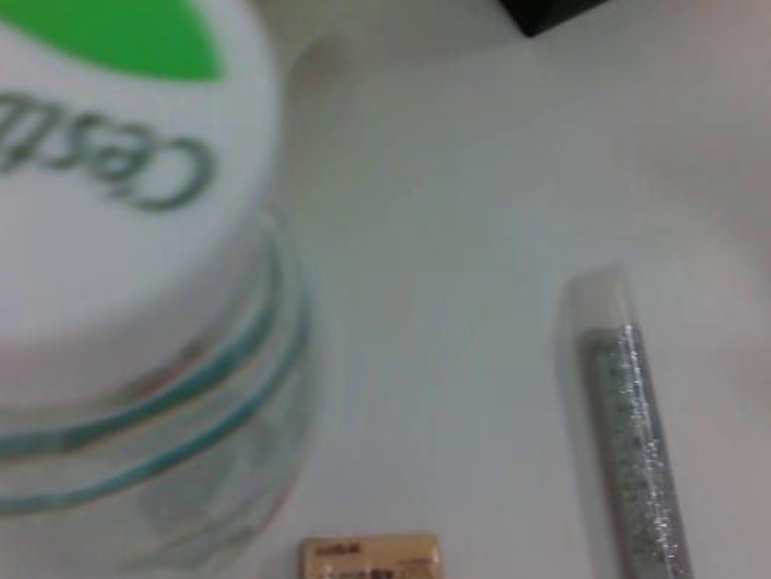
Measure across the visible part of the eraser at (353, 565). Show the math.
True span ~ 3.3 cm
Edge pixels: (299, 565), (441, 565)
Span in pixels = 441 - 299 = 142 px
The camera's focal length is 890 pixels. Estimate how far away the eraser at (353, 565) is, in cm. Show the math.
Depth = focal length * true span / span in pixels = 890 * 3.3 / 142 = 20.7 cm
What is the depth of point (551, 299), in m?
0.246
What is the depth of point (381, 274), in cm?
24.4
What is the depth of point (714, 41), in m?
0.284
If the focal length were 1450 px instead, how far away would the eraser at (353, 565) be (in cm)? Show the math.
Depth = focal length * true span / span in pixels = 1450 * 3.3 / 142 = 33.7 cm
